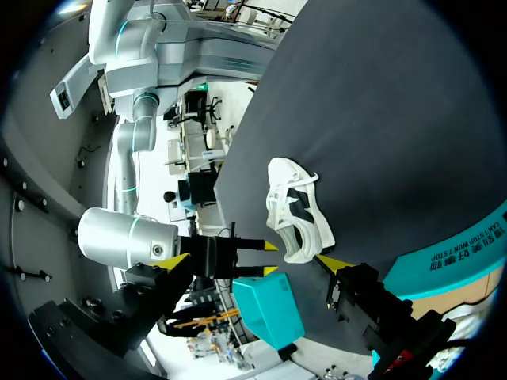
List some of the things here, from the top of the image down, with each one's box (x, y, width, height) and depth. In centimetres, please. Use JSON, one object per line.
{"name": "black office chair", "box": [164, 91, 58, 38], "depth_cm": 363.6}
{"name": "white sneaker", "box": [266, 158, 69, 106], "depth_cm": 36.8}
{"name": "teal box", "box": [233, 273, 72, 77], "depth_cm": 48.3}

